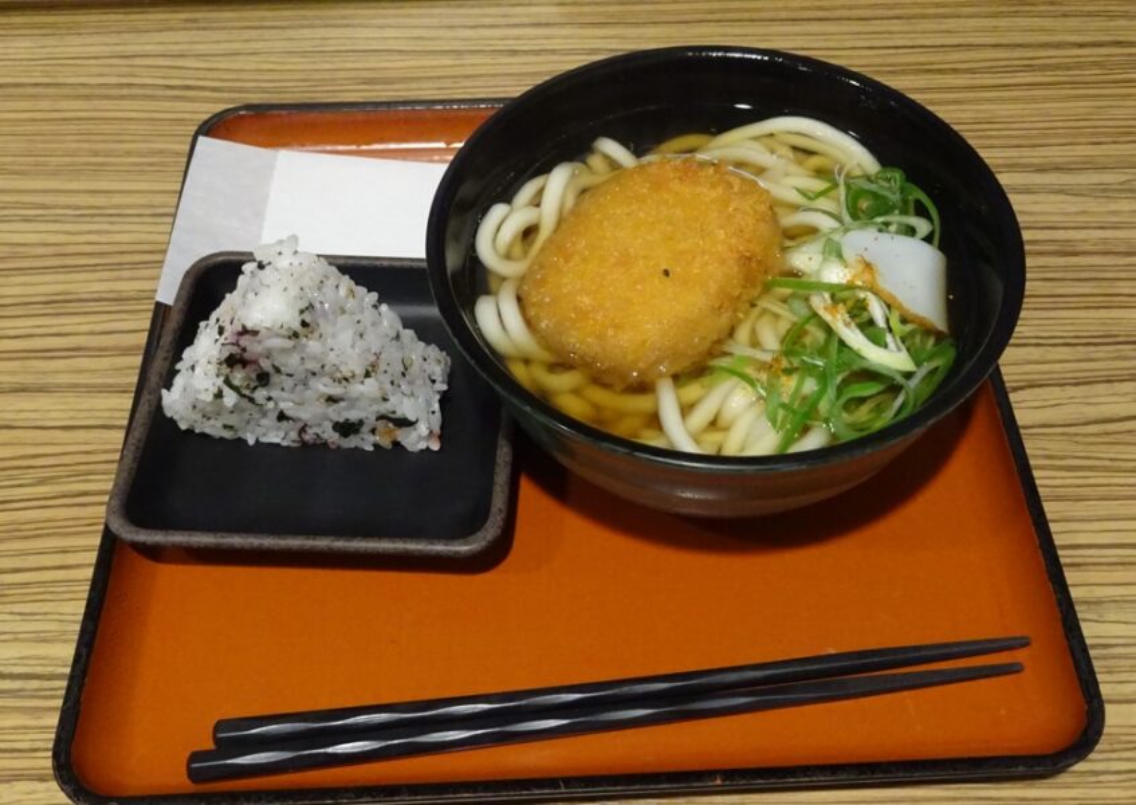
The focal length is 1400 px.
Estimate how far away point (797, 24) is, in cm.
57.2
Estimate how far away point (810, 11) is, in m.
0.576
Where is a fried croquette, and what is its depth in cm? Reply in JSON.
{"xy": [651, 269], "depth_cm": 39.6}
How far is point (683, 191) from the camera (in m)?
0.409
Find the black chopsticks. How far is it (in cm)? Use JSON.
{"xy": [570, 711], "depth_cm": 37.1}
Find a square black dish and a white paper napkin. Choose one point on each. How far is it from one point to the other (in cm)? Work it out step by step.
Square black dish: at (313, 478), depth ≈ 43.0 cm
White paper napkin: at (297, 204), depth ≈ 48.5 cm
Difference across the image ≈ 9.3 cm
Depth difference = 48.5 - 43.0 = 5.5 cm
Straight-line distance = √(difference across the image² + depth difference²) = √(9.3² + 5.5²) = 10.8 cm
